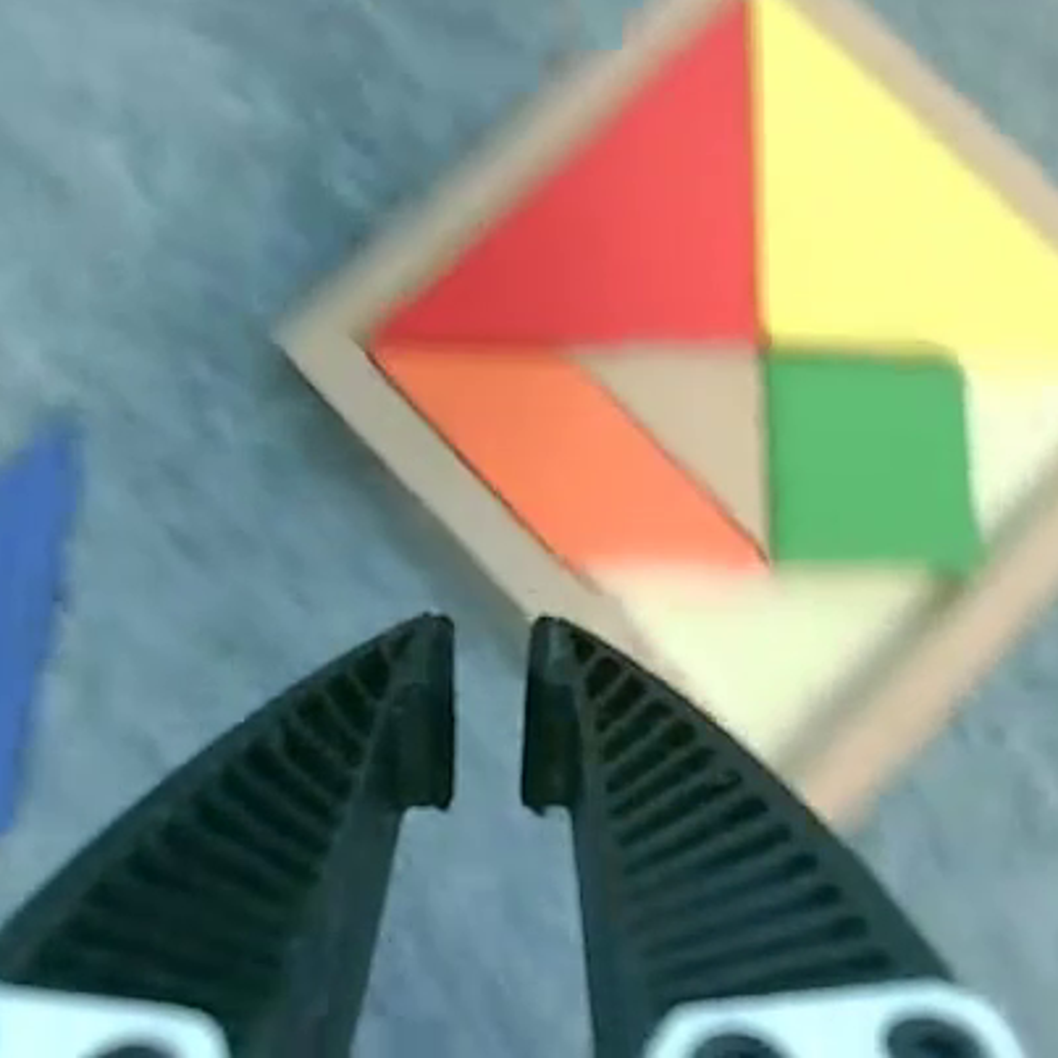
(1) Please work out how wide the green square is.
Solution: 0.033 m
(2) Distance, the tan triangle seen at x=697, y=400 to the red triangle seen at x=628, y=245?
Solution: 0.030 m
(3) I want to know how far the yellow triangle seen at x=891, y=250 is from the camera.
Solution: 0.208 m
